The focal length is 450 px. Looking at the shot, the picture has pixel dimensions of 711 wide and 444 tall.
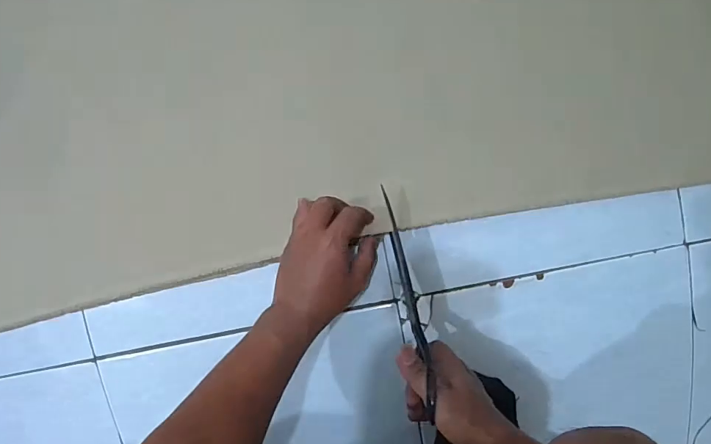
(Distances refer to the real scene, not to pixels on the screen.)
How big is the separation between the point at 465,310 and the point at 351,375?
0.15 meters

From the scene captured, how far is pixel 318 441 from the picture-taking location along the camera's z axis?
49.0 centimetres

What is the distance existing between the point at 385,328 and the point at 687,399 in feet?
1.49

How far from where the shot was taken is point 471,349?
1.591ft

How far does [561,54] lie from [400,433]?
0.47 m

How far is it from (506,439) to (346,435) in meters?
0.21

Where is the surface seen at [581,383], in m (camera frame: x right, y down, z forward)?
(0.278, 0.186, 0.476)

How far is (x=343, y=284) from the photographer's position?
0.42 meters

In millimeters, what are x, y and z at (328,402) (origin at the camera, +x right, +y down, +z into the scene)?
(-31, 206, 490)

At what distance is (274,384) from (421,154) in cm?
27.5

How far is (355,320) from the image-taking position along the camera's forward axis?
49.3cm

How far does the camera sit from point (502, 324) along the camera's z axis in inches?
19.03

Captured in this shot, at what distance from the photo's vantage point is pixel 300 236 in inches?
16.82

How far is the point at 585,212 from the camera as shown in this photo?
0.48 m

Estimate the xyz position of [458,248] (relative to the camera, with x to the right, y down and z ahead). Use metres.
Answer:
(0.113, 0.028, 0.491)

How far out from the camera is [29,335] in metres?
0.50

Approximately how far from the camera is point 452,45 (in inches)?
17.69
